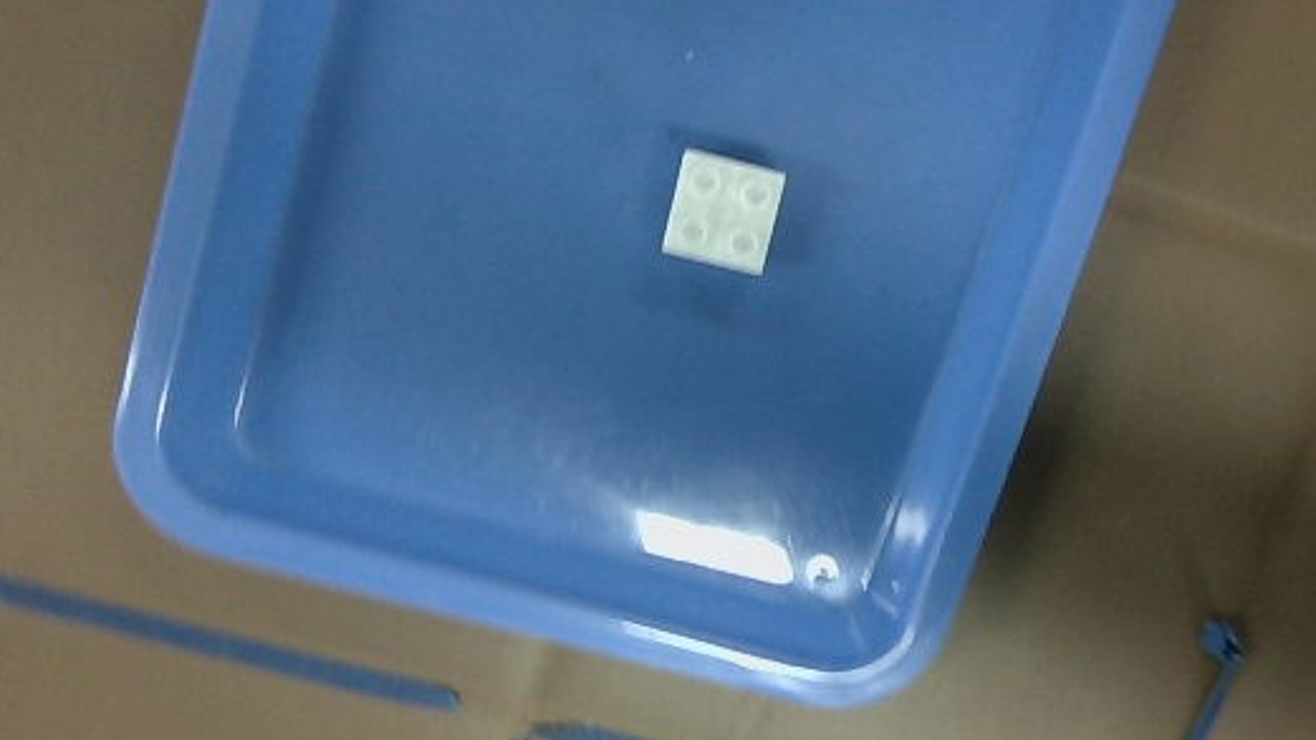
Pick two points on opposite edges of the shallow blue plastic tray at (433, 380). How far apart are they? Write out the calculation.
Physical size ≈ 29.2 cm
Edges: (197, 54), (1083, 258)
Size in the image = √((1083 - 197)² + (258 - 54)²) = 909 px
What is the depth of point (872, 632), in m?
0.430
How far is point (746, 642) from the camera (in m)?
0.421
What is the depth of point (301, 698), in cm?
45.7
